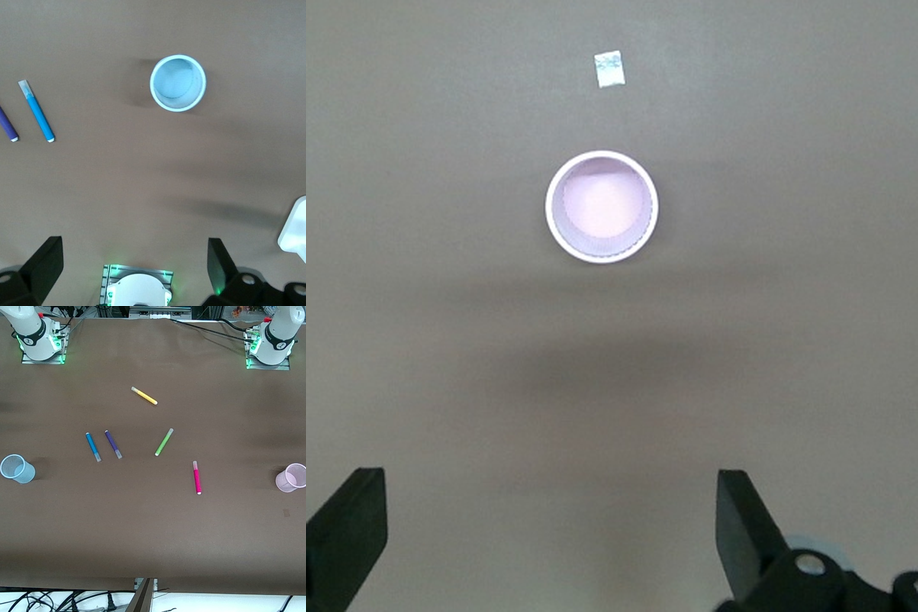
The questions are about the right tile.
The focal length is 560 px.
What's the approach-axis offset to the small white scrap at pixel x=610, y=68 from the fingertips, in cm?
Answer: Roughly 37.4 centimetres.
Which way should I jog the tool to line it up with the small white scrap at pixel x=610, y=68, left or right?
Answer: The answer is right.
